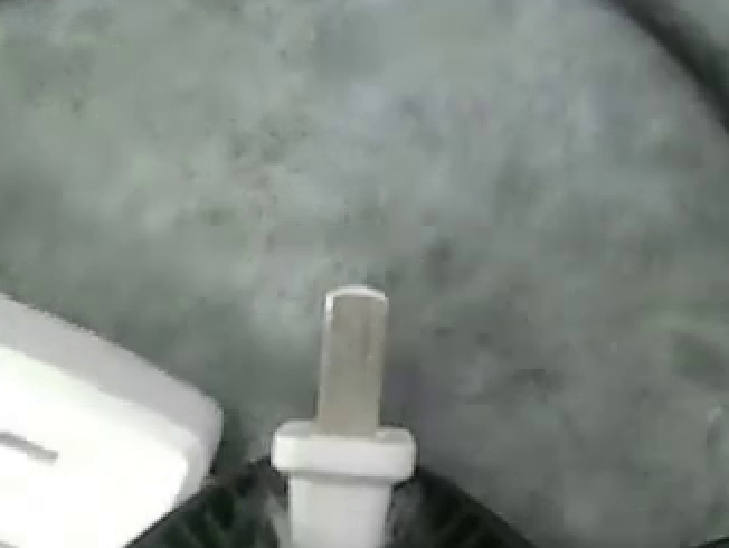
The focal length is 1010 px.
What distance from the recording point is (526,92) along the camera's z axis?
0.120 metres

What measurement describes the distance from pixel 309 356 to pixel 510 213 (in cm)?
3.1

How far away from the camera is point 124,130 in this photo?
0.419 ft

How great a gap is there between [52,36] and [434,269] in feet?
0.181

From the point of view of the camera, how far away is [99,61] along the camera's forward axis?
128mm

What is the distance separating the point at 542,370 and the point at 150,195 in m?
0.053

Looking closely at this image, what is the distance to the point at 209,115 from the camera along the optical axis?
0.126 metres

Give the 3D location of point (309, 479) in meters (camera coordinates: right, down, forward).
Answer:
(-0.006, 0.023, 0.113)

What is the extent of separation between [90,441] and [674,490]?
69 mm

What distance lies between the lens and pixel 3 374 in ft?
0.367

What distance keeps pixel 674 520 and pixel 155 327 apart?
0.069 meters

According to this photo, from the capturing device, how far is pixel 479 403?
0.403 ft

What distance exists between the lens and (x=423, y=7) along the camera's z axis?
12.2 cm

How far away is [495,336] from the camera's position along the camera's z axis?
0.122 m

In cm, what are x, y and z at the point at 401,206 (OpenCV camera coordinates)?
(0.5, -0.8, 12.3)

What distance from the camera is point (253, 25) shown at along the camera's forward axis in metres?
0.125

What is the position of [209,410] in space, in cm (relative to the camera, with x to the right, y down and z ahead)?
(-1.9, 1.6, 12.1)

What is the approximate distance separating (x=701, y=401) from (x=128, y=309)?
7.2 centimetres
